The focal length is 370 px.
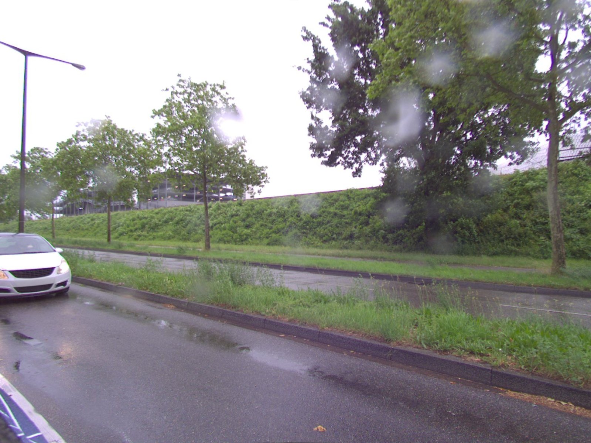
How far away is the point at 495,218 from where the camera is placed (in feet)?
79.0

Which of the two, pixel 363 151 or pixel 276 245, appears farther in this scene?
pixel 276 245

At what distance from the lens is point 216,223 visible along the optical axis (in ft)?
146

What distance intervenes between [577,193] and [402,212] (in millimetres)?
10998

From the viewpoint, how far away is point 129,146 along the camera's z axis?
105ft

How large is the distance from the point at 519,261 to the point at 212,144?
56.5 feet

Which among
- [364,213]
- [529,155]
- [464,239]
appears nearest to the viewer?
[529,155]

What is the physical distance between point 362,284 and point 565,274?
19.7ft

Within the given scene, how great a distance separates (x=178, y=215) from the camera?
55654 mm

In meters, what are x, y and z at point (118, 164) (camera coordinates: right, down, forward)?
(-14.96, -4.74, 31.22)

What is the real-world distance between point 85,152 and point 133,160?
19.4 feet

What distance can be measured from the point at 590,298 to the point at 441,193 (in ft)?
48.1

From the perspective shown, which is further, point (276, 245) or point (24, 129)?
point (276, 245)

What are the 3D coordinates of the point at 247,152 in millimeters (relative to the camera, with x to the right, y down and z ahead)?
(-2797, -3900, 21398)

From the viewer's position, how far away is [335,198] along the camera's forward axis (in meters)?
37.9

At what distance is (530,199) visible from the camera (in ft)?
79.4

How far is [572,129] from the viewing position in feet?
42.6

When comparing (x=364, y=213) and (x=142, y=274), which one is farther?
(x=364, y=213)

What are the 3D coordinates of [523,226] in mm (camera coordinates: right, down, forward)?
(14272, 320, 23066)

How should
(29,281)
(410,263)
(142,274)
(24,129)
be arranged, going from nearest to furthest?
(29,281), (142,274), (410,263), (24,129)

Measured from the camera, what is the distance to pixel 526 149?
63.9 ft

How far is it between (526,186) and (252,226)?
2547cm

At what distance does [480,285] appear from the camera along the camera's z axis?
10.8 metres
